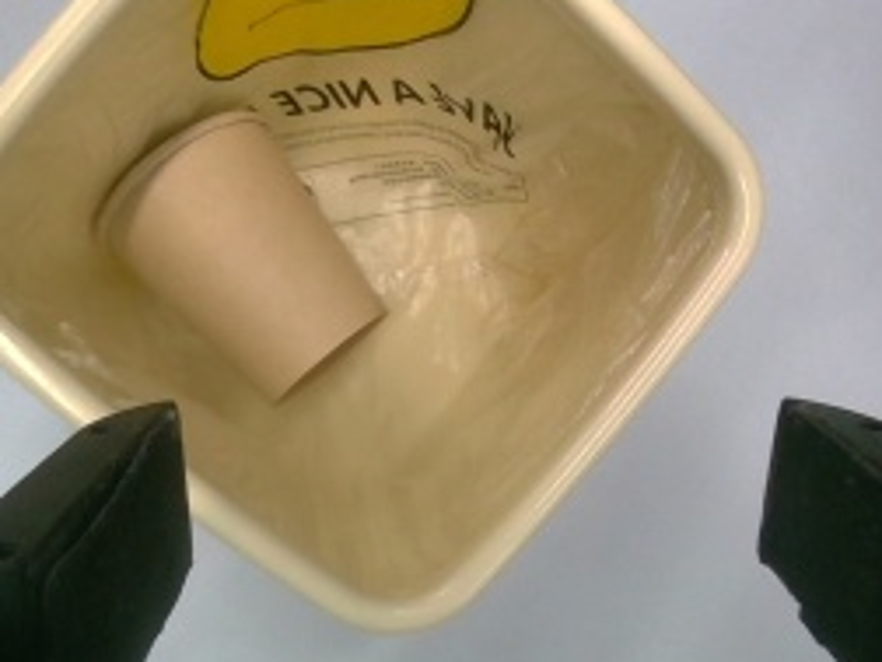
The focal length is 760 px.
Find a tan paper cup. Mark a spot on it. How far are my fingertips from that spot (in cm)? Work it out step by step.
Where the fingertips would meet: at (467, 446), depth ≈ 11.4 cm
Tan paper cup: at (215, 225), depth ≈ 24.7 cm
Ahead = object depth - fingertip depth = 24.7 - 11.4 = 13.3 cm
Right of the fingertips ≈ -7.1 cm
Down from the fingertips ≈ -6.3 cm
Distance = √(ahead² + right² + down²) = √(13.3² + (-7.1)² + (-6.3)²) = 16.3 cm
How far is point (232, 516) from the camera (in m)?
0.175
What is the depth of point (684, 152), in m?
0.195
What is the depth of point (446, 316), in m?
0.323
